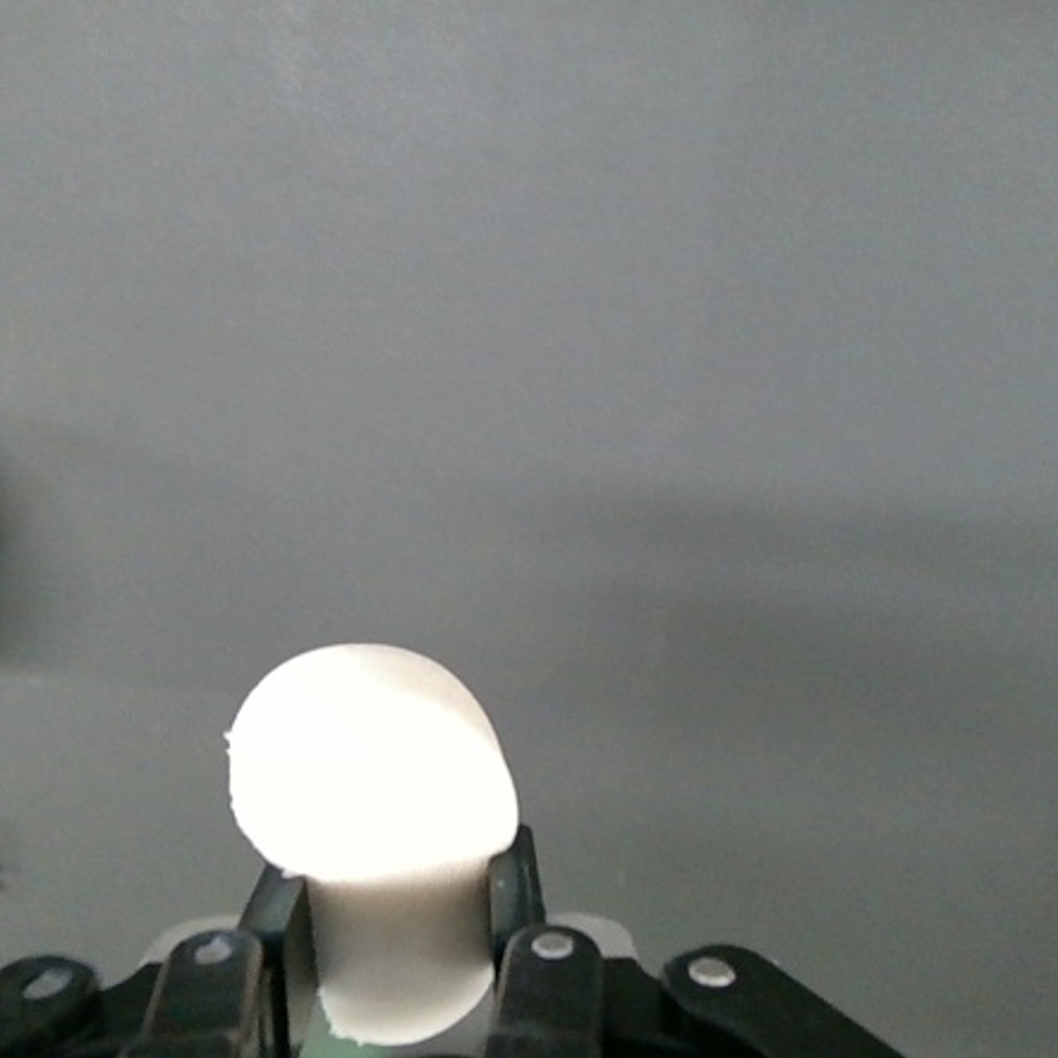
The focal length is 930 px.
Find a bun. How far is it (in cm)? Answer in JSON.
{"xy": [365, 769], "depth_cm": 15.7}
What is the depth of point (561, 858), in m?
0.591
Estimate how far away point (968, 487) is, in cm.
48.9
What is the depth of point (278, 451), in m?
0.519
